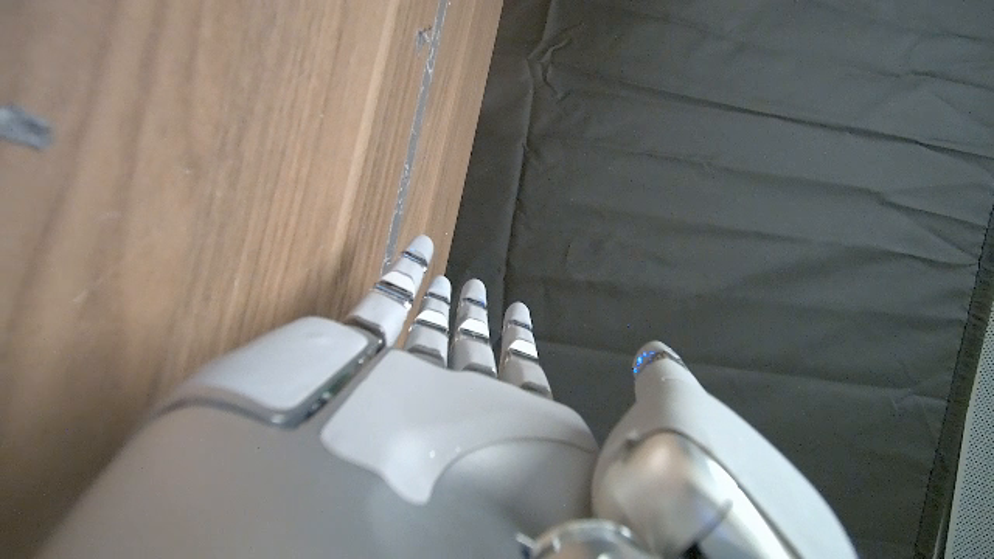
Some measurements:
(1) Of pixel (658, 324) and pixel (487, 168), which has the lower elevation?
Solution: Pixel (487, 168)
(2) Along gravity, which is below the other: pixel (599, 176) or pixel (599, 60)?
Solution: Pixel (599, 60)
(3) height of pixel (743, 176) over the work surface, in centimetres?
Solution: 42.1 cm
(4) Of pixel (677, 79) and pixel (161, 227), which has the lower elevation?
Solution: Pixel (161, 227)
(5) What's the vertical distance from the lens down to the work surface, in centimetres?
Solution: 9.2 cm
